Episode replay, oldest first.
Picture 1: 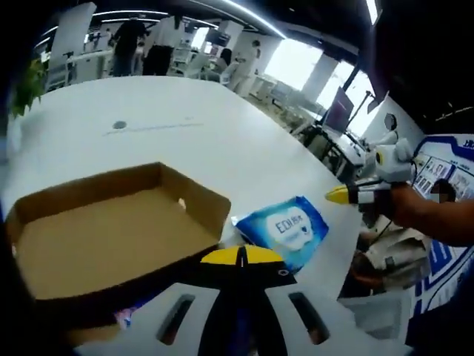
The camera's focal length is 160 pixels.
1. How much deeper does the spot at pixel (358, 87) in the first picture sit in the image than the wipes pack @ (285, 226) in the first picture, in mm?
2619 millimetres
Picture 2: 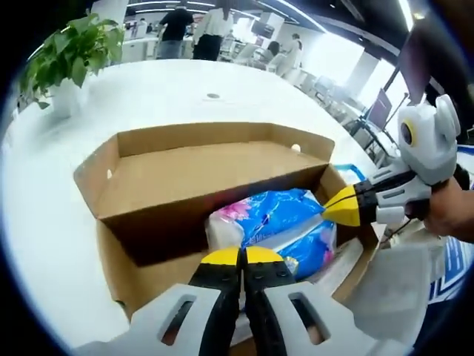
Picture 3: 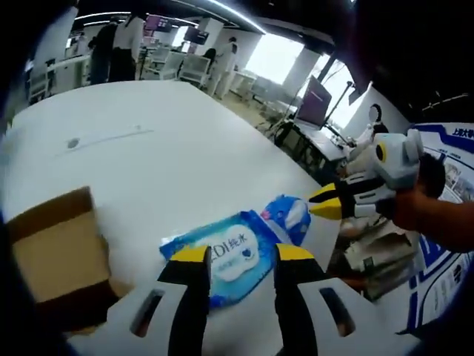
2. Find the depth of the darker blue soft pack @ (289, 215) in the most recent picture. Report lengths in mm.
273 millimetres
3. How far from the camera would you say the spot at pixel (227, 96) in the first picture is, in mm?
780 millimetres
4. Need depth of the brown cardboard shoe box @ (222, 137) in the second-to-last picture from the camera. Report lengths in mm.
275 millimetres
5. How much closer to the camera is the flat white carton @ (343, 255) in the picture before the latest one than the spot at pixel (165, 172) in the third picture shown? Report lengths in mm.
153 millimetres
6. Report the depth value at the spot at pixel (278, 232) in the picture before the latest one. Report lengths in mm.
126 millimetres
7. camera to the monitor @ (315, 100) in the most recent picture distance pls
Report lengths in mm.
662 millimetres
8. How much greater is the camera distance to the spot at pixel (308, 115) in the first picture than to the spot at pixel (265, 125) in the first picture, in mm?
1358 millimetres
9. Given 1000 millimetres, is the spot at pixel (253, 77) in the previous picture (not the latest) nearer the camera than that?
yes
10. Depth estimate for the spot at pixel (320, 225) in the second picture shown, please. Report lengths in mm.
143 millimetres
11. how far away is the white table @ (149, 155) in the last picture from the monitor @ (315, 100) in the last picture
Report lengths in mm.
760 millimetres
